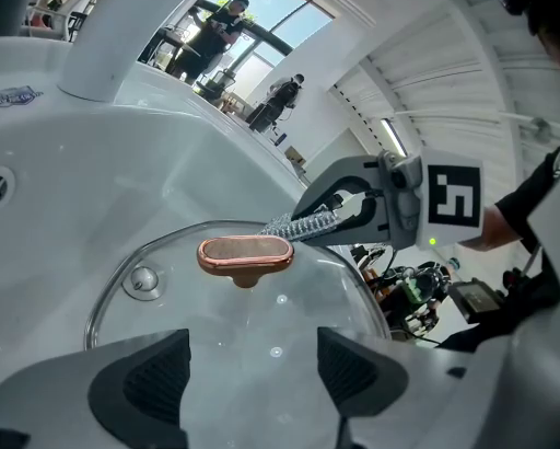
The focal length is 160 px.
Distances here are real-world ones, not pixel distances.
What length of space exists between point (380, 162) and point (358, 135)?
4778 mm

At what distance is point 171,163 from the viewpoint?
0.241 meters

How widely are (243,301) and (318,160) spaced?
450.8 centimetres

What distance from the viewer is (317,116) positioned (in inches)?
144.85

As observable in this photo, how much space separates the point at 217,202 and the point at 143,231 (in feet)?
0.469

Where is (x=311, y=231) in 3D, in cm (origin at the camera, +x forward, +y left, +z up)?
(14.9, -2.8, -0.6)

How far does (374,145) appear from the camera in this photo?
159.20 inches

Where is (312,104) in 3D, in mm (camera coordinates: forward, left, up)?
(3533, -813, 2812)

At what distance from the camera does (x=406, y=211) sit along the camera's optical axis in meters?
0.155

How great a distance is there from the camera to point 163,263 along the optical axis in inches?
8.02

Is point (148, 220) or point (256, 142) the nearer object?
point (148, 220)

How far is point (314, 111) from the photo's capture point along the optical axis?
11.861ft

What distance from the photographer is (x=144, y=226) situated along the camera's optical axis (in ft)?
0.682

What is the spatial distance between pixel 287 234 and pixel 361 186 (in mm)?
106

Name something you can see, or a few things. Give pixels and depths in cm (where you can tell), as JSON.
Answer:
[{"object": "white faucet column", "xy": [105, 44]}, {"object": "small vent knob", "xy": [140, 283], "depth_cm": 16.1}, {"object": "glass", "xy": [243, 326]}]

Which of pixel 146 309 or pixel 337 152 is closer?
pixel 146 309

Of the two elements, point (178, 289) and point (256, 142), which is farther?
point (256, 142)

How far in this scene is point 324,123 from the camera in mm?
3767
